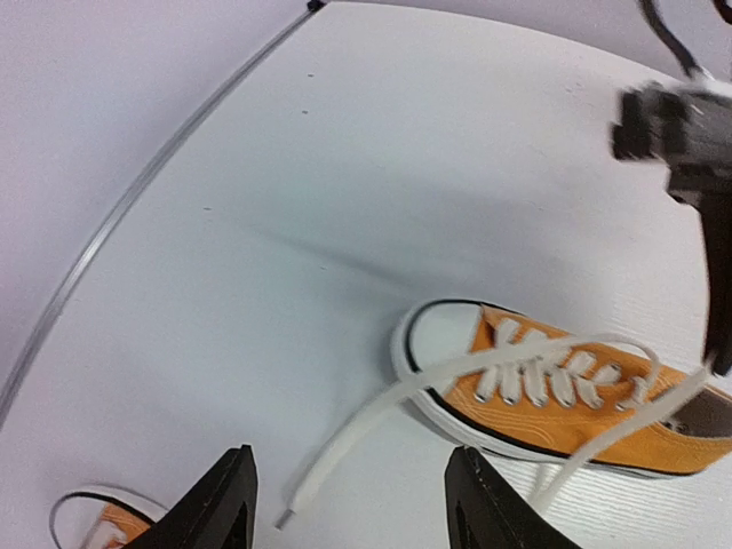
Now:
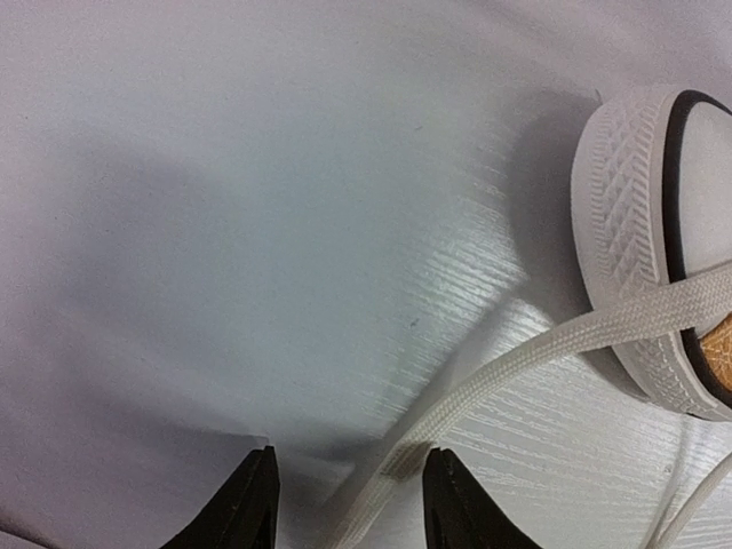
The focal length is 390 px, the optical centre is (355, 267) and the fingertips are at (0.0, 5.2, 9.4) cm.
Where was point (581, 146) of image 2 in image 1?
[397, 329]
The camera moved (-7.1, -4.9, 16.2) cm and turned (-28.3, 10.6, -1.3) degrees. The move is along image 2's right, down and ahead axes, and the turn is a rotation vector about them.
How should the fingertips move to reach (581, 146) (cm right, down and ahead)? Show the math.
Match in image 1: (397, 329)
Lens distortion: too large to triangulate
Estimated depth ≈ 8.2 cm
Right of the camera ≈ 5.5 cm
Down from the camera ≈ -3.0 cm
From the fingertips = (right, down, depth) − fingertips = (5.5, -3.0, 8.2) − (0.0, 5.2, 9.4) = (5.5, -8.2, -1.2) cm
Is that point where the fingertips would close? no
